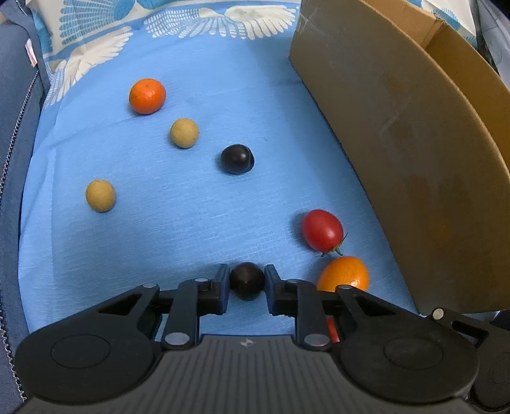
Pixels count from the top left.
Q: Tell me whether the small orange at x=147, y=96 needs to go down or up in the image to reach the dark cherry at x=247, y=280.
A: down
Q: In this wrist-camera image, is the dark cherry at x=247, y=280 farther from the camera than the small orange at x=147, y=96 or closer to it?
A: closer
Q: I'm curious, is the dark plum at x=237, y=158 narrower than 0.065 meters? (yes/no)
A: Yes.
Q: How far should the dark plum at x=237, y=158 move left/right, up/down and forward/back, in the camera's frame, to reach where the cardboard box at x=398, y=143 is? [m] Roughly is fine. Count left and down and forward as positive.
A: -0.12, -0.01, -0.04
